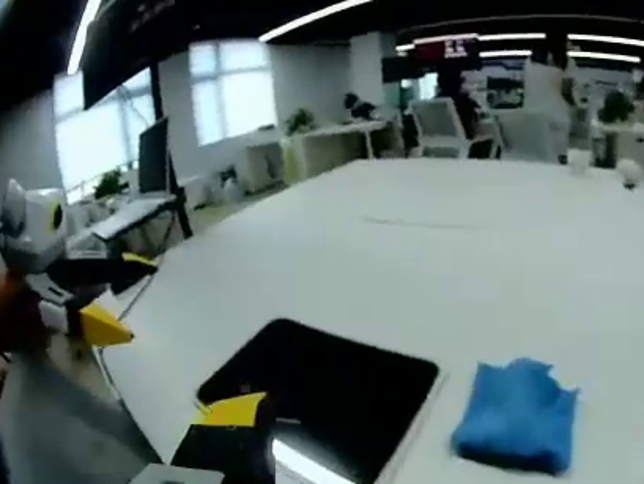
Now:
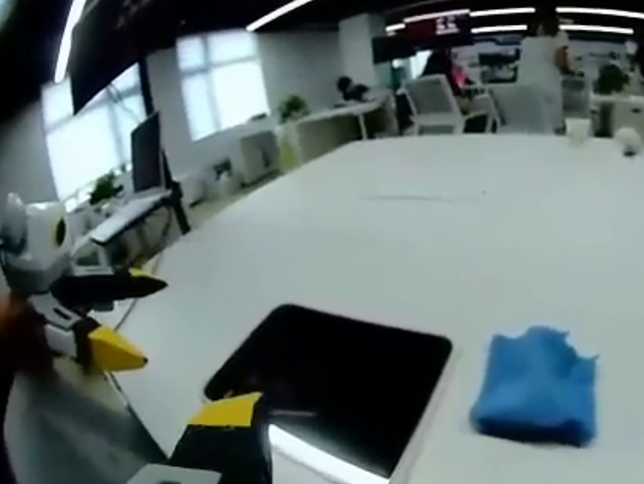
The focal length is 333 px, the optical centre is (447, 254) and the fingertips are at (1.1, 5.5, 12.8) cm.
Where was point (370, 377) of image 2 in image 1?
[358, 394]
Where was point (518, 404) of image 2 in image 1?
[499, 432]
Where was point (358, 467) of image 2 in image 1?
[341, 477]
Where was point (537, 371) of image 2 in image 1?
[518, 402]
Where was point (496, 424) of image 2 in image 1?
[476, 450]
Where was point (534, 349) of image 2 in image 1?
[517, 379]
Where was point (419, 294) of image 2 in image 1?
[410, 317]
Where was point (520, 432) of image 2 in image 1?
[499, 459]
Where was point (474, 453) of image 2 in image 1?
[453, 475]
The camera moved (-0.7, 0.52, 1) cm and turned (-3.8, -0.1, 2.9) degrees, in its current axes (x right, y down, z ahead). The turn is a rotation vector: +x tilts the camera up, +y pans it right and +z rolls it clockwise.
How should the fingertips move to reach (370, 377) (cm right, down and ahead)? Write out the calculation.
Same point in image 1: (358, 394)
Lens distortion: too large to triangulate
Estimated depth ≈ 27.2 cm
Right of the camera ≈ -6.7 cm
Down from the camera ≈ 10.8 cm
Offset = (right, down, depth) − fingertips = (-6.7, 10.8, 27.2) − (1.1, 5.5, 12.8) = (-7.8, 5.3, 14.4) cm
Between the fingers? no
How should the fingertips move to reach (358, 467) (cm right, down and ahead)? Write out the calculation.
Same point in image 1: (341, 477)
Lens distortion: too large to triangulate
Estimated depth ≈ 19.7 cm
Right of the camera ≈ -6.4 cm
Down from the camera ≈ 15.3 cm
Offset = (right, down, depth) − fingertips = (-6.4, 15.3, 19.7) − (1.1, 5.5, 12.8) = (-7.5, 9.8, 6.9) cm
Between the fingers? no
